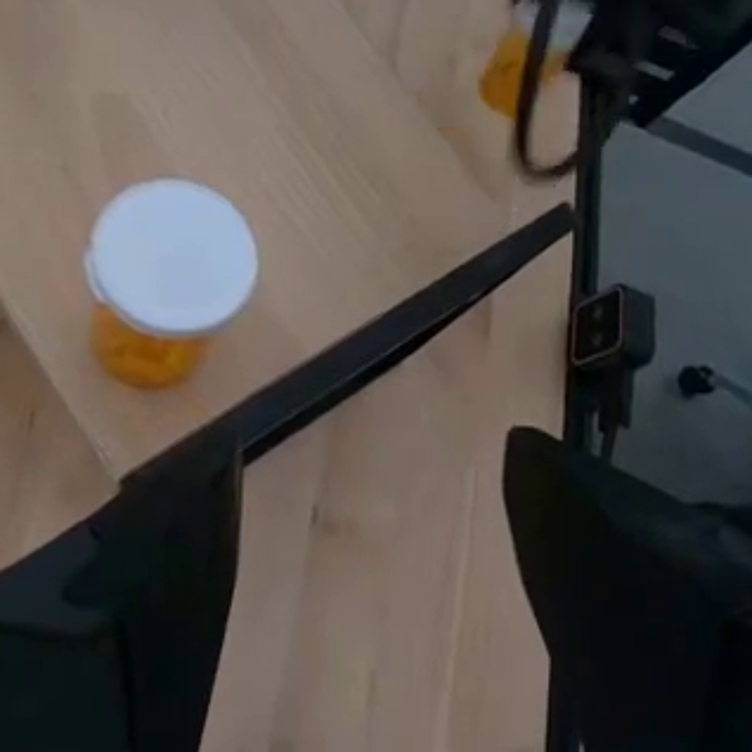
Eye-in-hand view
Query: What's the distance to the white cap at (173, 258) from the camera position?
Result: 20.7 centimetres
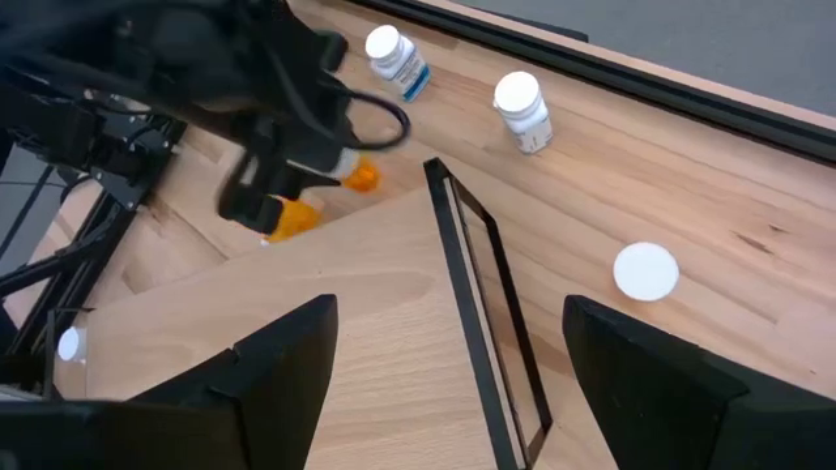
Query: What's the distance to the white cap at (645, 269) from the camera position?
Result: 32.3 centimetres
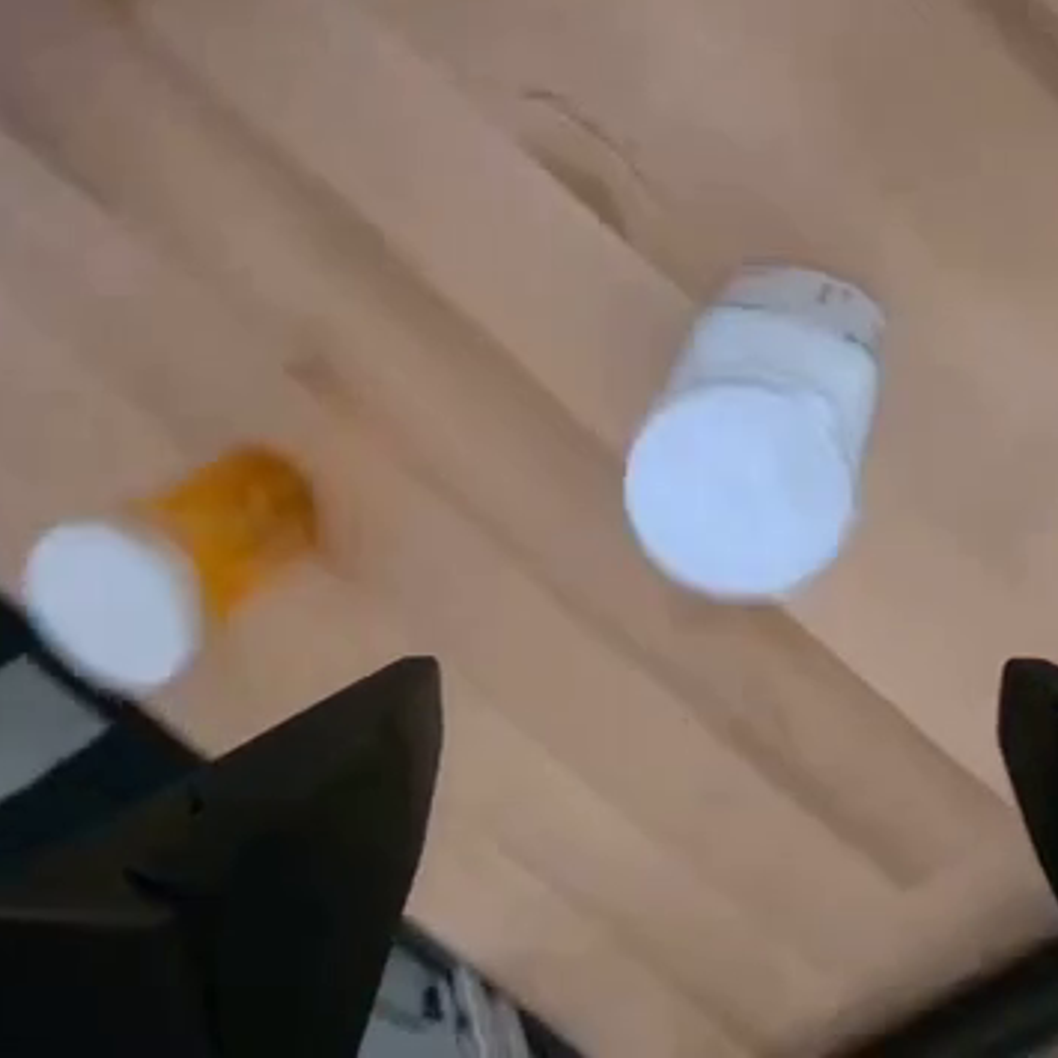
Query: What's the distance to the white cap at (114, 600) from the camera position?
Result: 22.7 centimetres
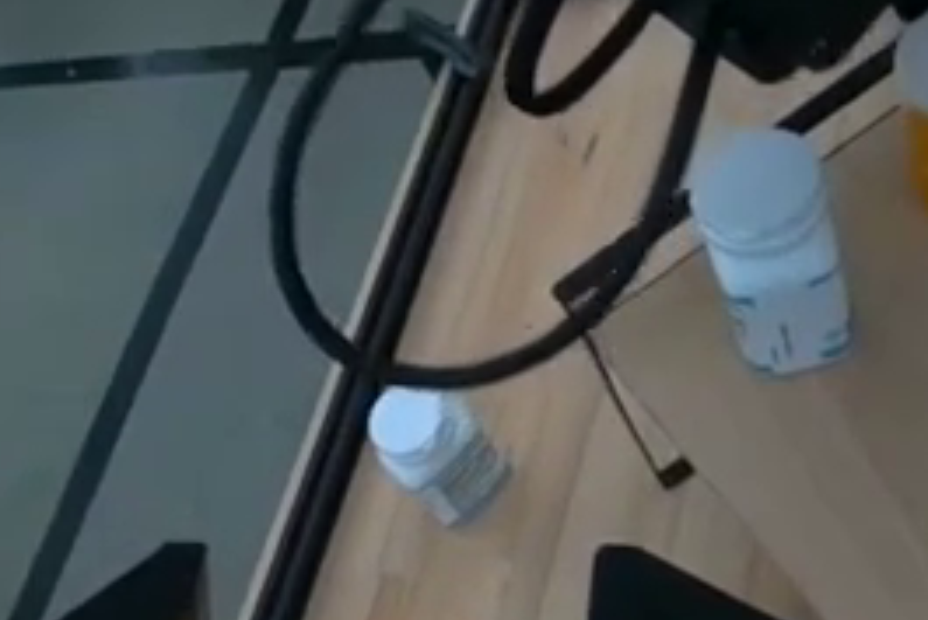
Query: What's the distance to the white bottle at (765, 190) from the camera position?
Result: 34.4 centimetres
